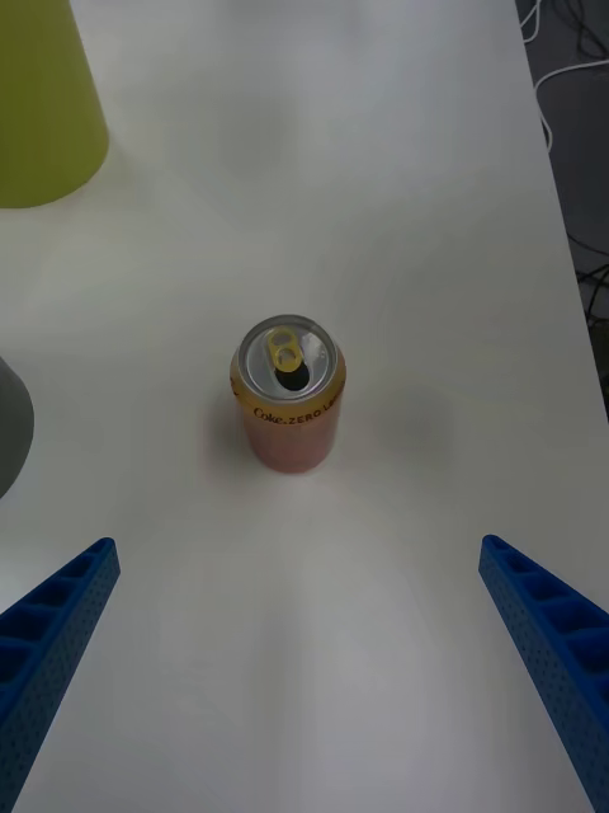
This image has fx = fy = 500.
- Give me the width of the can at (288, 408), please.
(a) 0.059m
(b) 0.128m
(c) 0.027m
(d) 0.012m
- a
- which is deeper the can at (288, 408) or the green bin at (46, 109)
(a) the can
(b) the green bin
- b
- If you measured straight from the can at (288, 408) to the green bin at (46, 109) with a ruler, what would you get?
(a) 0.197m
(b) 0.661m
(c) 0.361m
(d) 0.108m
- c
